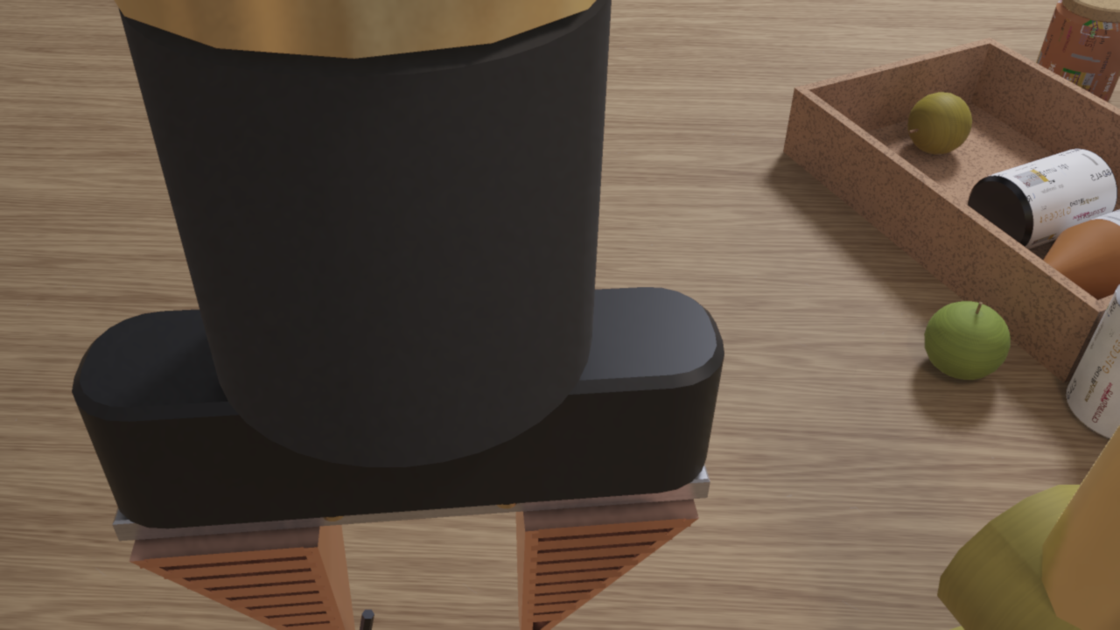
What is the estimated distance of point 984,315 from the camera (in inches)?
29.03

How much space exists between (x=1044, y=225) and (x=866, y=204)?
0.155 metres

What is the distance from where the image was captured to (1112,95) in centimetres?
110.9

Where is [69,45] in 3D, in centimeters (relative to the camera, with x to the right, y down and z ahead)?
(-61.7, -33.9, 120.9)

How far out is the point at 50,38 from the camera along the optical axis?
1.222 metres

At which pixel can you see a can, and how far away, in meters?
[1046,196], 0.836 meters

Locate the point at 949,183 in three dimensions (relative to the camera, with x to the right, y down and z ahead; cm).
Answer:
(39.3, -13.3, 97.0)

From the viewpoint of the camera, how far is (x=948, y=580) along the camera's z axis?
477 mm

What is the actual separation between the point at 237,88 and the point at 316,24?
1.5cm

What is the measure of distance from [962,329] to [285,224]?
2.291 ft

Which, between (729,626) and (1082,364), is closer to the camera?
(729,626)

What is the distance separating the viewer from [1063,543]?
16.73 inches

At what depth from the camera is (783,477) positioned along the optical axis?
2.273ft

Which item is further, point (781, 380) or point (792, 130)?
point (792, 130)

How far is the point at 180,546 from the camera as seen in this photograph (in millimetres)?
188

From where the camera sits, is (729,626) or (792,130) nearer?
(729,626)

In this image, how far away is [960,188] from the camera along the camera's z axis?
96.3 centimetres

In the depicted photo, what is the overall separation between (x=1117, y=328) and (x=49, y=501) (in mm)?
760
